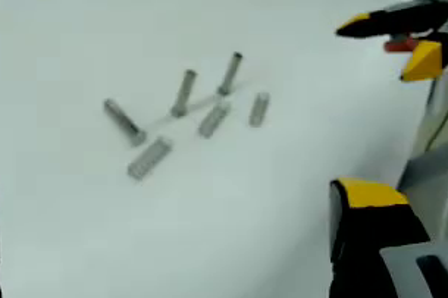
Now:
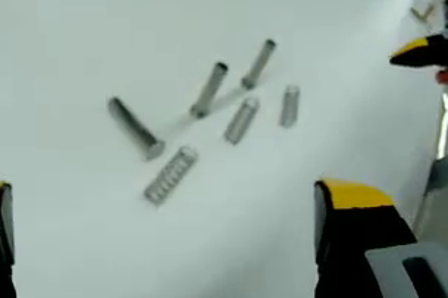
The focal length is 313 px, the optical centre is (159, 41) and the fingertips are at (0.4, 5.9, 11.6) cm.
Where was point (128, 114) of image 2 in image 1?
[119, 111]
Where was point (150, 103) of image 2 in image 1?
[139, 103]
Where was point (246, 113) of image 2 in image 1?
[217, 114]
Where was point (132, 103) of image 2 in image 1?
[122, 102]
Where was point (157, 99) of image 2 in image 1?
[146, 99]
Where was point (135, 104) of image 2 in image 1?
[125, 103]
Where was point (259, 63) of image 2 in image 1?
[230, 73]
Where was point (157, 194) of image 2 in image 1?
[138, 171]
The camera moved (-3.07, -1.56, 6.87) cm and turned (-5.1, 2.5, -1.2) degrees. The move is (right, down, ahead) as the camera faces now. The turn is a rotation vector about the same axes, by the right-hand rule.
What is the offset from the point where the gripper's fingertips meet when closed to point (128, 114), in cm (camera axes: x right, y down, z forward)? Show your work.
Same point in image 1: (119, 111)
Lens distortion: small
Corrected for the turn = (119, 111) rotated by (5.1, -2.5, 1.2) degrees = (105, 82)
Shift in y = 82 − 114 = -32 px
Pixels from centre = 82 − 41 = 41 px
Depth = (focal length × move down − pixels from centre × move ahead) ÷ shift = (313 × (-1.56) − 41 × 6.87) ÷ (-32) = (-488.28 − 281.67) ÷ (-32) = -769.95 ÷ (-32) = 24.1 cm
Right of the camera ≈ -2.4 cm
Down from the camera ≈ 5.8 cm
From the fingertips = (right, down, depth) − fingertips = (-2.4, 5.8, 24.1) − (0.4, 5.9, 11.6) = (-2.8, -0.1, 12.5) cm
Between the fingers? no
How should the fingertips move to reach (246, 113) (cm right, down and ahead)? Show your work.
Same point in image 1: (217, 114)
Lens distortion: small
Corrected for the turn = (217, 114) rotated by (5.1, -2.5, 1.2) degrees = (201, 86)
Shift in x = 201 − 246 = -45 px
Pixels from centre = 201 − 159 = 42 px
Depth = (focal length × move right − pixels from centre × move ahead) ÷ shift = (313 × (-3.07) − 42 × 6.87) ÷ (-45) = (-960.91 − 288.54) ÷ (-45) = -1249.45 ÷ (-45) = 27.8 cm
Right of the camera ≈ 8.1 cm
Down from the camera ≈ 6.8 cm
From the fingertips = (right, down, depth) − fingertips = (8.1, 6.8, 27.8) − (0.4, 5.9, 11.6) = (7.7, 0.9, 16.2) cm
Between the fingers? no
